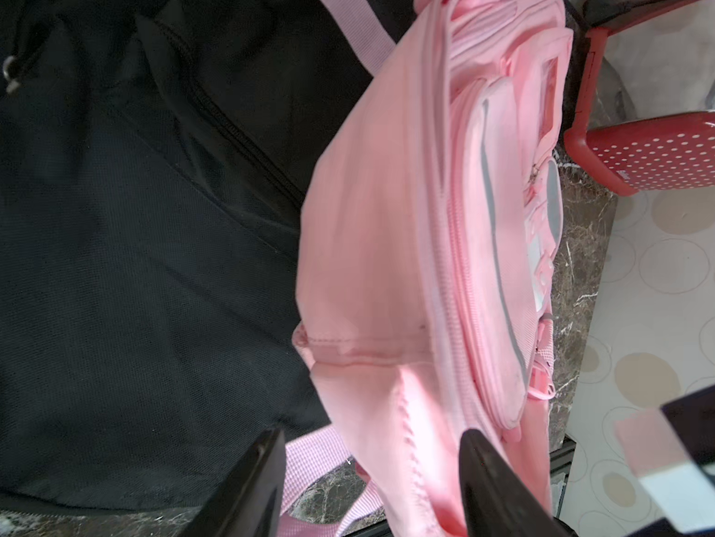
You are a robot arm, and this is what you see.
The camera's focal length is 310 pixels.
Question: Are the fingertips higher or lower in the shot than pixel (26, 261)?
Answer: Lower

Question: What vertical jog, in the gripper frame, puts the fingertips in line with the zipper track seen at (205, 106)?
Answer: 8.5 centimetres up

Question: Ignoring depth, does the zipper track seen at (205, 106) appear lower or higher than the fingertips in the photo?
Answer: Higher

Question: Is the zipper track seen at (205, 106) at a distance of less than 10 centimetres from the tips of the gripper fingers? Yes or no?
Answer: No

